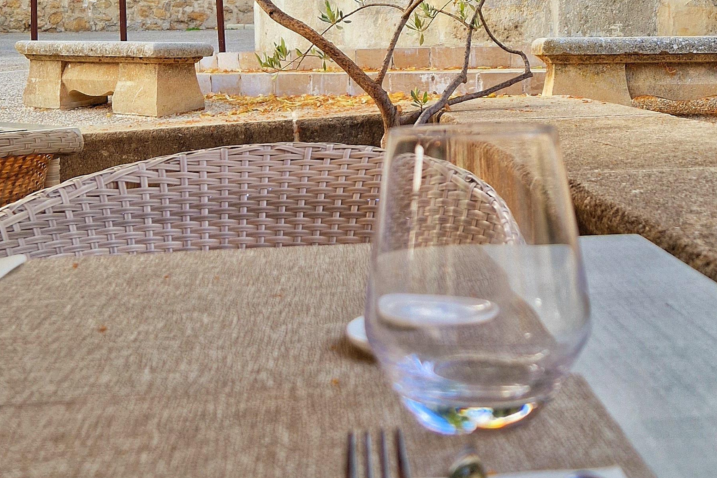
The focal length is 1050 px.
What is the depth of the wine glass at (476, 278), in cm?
43.0
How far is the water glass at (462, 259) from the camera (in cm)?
43.0
